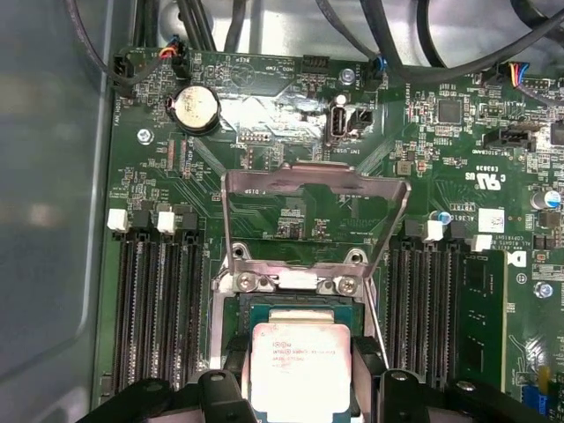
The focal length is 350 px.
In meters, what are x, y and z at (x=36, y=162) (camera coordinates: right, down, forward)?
(-0.084, -0.018, 0.118)

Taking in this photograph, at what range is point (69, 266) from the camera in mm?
141

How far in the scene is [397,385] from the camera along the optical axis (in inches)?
3.94

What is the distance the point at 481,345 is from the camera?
0.145 metres

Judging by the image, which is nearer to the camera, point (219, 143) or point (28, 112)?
point (28, 112)

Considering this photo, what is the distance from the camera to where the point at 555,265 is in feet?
0.560

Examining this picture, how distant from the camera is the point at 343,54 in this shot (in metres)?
0.185

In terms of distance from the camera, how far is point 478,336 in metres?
0.148

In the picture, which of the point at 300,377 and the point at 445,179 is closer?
the point at 300,377

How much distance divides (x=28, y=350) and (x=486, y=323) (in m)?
0.174

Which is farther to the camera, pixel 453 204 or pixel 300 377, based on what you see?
pixel 453 204

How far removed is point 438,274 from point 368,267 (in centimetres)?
3.3

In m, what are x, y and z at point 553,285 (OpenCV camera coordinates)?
(0.135, 0.034, 0.170)

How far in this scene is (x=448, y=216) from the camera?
162 millimetres

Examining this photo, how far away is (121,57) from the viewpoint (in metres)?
0.158

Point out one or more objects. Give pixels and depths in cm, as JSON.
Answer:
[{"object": "cpu", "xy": [298, 361], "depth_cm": 14.7}]

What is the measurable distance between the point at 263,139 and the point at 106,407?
0.122 meters

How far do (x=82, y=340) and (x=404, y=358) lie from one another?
0.147 m
